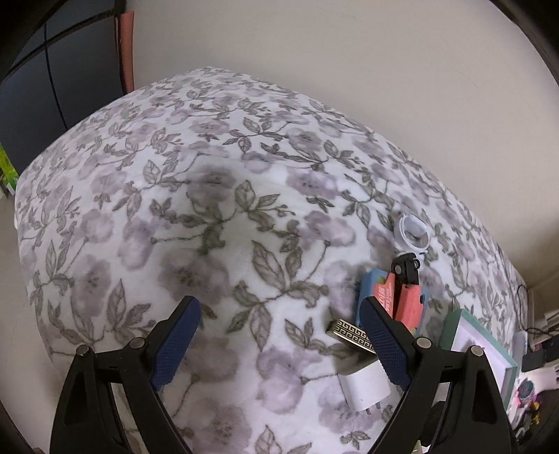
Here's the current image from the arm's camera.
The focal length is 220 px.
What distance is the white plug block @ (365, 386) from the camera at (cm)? 15 centimetres.
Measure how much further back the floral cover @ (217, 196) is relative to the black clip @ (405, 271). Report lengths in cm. 4 centimetres.
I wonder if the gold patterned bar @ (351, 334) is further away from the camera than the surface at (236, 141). No.
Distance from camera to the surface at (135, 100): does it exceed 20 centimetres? Yes.
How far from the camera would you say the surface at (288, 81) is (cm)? 47 centimetres.
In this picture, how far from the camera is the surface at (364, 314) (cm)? 11 centimetres.
